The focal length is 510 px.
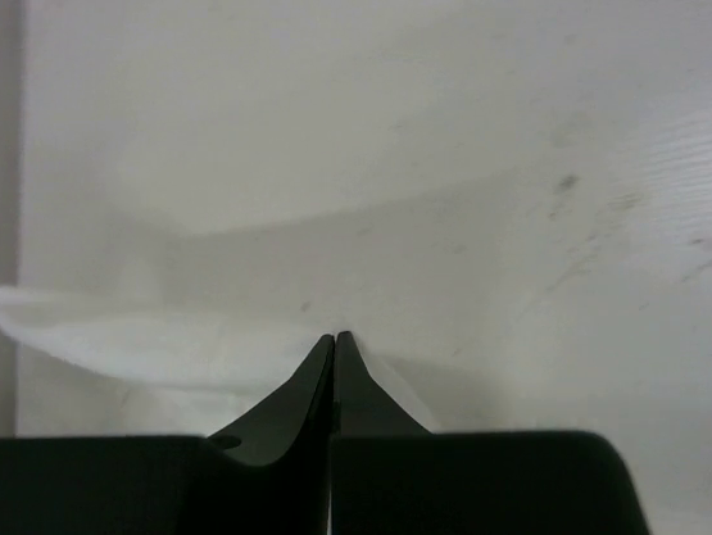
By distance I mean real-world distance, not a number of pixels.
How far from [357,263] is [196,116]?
23.5 cm

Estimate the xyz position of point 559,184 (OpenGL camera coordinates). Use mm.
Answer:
(112, 46, -277)

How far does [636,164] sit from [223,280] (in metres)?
0.321

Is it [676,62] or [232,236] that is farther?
[232,236]

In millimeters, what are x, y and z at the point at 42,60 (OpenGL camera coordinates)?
(-427, 282, -685)

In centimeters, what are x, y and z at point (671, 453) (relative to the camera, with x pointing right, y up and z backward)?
(15.2, -8.9, -23.8)

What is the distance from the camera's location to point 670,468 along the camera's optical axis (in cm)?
23.8

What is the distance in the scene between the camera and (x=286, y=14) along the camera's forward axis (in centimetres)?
40.9

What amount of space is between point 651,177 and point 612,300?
64 mm

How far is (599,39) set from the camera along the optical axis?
0.882 feet

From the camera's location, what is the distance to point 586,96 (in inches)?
10.67

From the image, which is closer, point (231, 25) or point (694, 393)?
point (694, 393)

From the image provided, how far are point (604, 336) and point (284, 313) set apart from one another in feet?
0.746

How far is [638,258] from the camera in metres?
0.252

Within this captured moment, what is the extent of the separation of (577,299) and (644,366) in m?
0.045

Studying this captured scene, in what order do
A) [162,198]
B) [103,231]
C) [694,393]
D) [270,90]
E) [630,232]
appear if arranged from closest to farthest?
1. [694,393]
2. [630,232]
3. [270,90]
4. [162,198]
5. [103,231]

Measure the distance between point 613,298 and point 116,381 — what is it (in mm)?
489

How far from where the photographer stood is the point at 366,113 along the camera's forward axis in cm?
35.6

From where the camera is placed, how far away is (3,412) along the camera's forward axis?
2.360ft

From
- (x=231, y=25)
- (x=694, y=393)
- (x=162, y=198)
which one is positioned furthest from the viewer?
(x=162, y=198)

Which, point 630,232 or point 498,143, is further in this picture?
point 498,143

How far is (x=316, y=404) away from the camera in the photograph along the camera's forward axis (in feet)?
0.308

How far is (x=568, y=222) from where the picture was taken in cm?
27.3
